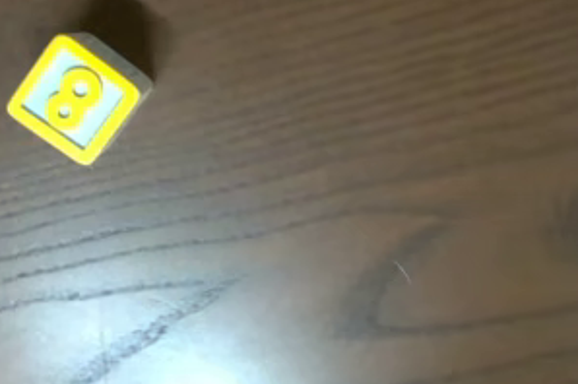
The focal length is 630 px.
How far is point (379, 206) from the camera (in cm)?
24.2
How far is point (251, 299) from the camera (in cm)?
24.7
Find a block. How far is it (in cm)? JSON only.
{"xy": [80, 96], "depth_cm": 18.9}
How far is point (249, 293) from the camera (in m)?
0.246
